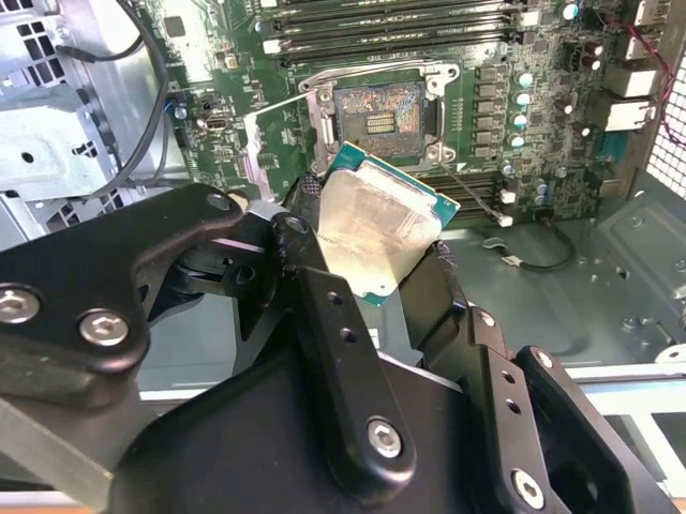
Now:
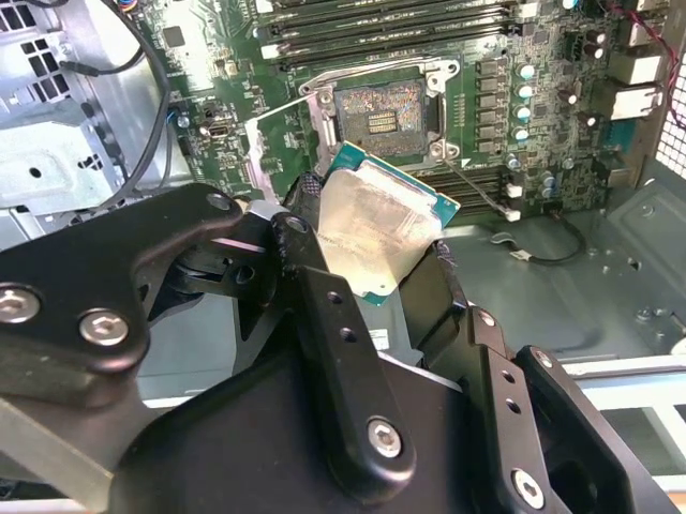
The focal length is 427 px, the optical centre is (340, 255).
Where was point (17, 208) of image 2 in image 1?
[7, 193]
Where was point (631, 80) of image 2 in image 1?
[626, 93]
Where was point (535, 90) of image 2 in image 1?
[532, 98]
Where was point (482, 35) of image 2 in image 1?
[483, 41]
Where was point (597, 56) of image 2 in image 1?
[594, 67]
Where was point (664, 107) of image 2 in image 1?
[656, 121]
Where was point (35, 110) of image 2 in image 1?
[30, 94]
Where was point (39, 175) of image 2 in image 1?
[31, 160]
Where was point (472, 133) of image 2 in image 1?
[469, 137]
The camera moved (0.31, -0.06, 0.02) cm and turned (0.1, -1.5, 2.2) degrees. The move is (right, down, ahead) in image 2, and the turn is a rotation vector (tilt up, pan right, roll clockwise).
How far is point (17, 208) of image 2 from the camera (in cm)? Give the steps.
Same point in image 1: (7, 193)
Lens distortion: small
With the camera's turn undone = (7, 193) rotated by (-0.1, 1.5, -2.2) degrees = (23, 207)
Parallax in x = 23 - 17 = 6 px, too small to triangulate
Depth: about 24.0 cm
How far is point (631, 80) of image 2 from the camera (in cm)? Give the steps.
Same point in image 1: (626, 93)
Lens distortion: small
With the camera's turn undone = (626, 93) rotated by (-0.1, 1.5, -2.2) degrees = (636, 80)
Parallax in x = 636 - 631 = 5 px, too small to triangulate
Depth: about 24.3 cm
